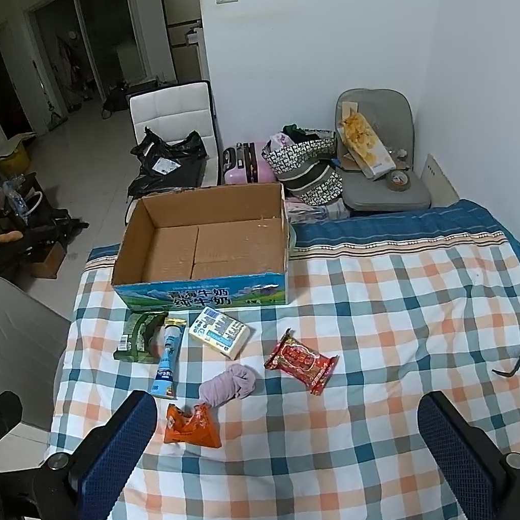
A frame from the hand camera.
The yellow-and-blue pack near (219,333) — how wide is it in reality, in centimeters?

Roughly 6.2 cm

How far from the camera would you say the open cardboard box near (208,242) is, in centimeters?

Roughly 68.0 cm

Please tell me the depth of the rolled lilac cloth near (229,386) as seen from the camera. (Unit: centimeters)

Roughly 48.8 cm

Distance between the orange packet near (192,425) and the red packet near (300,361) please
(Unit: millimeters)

Roughly 204 mm

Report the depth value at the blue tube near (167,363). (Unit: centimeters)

Roughly 51.0 cm

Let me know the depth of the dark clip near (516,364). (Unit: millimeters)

Roughly 518 mm

